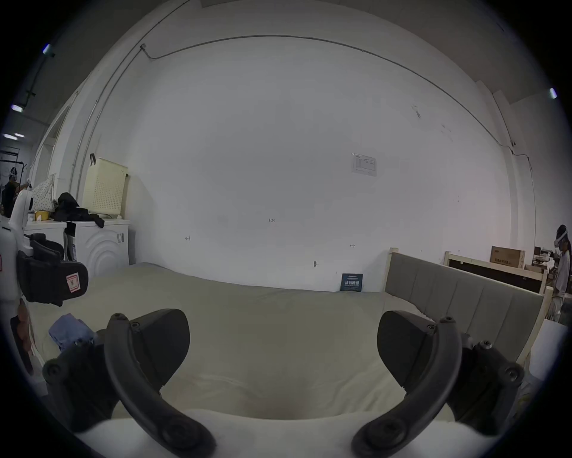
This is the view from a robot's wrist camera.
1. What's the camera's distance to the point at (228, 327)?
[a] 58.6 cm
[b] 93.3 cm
a
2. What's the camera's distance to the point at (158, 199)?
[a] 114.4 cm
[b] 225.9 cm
a
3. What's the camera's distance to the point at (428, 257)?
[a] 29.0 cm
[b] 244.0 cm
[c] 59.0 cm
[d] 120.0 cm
d
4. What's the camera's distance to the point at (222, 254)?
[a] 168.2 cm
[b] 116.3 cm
b
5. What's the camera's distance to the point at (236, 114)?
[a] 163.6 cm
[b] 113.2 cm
b
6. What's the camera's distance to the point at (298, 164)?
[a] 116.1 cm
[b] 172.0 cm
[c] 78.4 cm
a
